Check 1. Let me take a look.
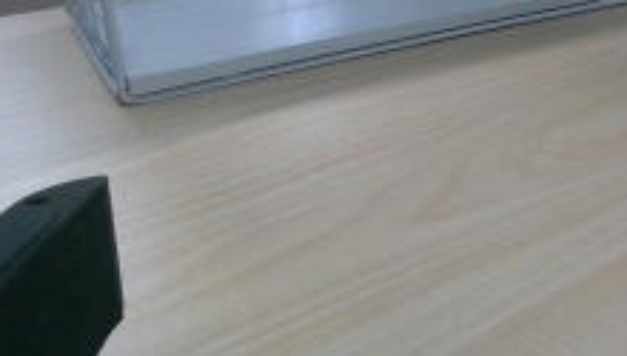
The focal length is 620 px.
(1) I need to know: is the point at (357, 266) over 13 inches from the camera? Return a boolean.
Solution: False
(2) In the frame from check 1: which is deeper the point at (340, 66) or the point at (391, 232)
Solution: The point at (340, 66).
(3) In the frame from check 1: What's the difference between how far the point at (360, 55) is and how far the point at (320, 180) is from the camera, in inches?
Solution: ~4.3 inches.
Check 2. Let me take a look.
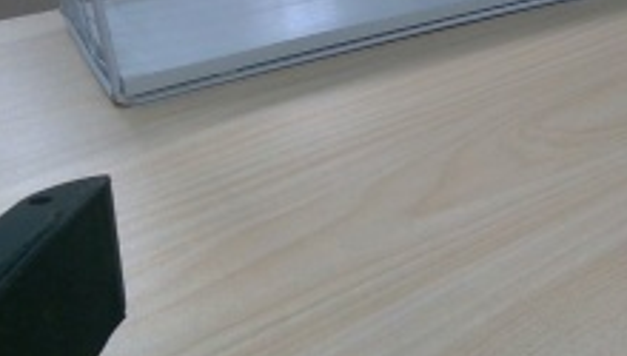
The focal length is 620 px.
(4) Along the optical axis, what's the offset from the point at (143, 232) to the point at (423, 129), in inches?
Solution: ~2.0 inches.
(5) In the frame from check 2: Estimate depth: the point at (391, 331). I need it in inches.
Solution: ~7.0 inches.
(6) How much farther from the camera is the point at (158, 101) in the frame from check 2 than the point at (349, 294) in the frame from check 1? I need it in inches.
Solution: 4.8 inches.
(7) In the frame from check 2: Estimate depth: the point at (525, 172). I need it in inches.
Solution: ~9.5 inches.
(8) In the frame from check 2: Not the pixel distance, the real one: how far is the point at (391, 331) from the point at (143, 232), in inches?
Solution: ~3.9 inches.
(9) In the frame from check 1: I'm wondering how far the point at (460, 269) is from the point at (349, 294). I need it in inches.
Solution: ~1.5 inches.
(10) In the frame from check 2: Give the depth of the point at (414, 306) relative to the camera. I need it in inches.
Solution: ~7.3 inches.
